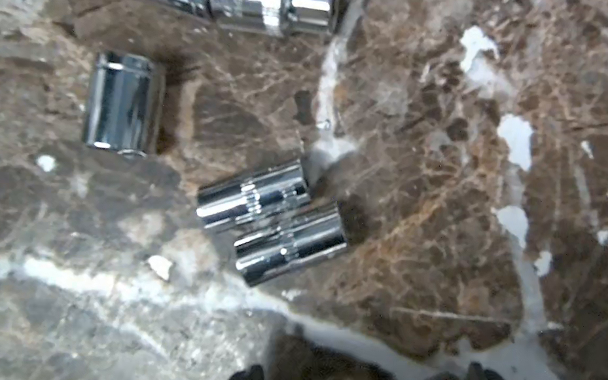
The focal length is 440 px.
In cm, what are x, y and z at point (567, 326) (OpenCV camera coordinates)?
(6.3, 3.0, 10.2)

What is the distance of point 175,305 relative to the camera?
11.7 centimetres

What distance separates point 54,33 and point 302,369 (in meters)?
0.104

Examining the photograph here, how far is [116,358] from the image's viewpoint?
0.119m

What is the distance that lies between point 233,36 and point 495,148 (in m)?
0.073

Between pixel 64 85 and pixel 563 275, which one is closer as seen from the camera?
pixel 563 275

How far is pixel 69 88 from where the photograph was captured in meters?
0.123

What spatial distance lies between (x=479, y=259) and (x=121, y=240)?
0.089 meters

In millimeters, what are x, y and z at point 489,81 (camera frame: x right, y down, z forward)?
(48, -26, 106)

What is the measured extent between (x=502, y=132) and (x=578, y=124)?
19mm

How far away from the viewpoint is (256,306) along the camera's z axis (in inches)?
4.47

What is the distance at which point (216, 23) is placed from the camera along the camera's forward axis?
109 mm

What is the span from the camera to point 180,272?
0.117 meters

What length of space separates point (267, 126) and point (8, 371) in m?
0.083

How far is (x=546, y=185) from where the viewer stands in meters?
0.103

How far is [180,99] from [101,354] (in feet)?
0.200

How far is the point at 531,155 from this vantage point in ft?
0.340

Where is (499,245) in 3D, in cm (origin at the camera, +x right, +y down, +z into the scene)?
(4.8, 1.2, 10.5)

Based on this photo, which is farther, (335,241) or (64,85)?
(64,85)

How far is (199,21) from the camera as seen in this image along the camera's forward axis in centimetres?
11.8
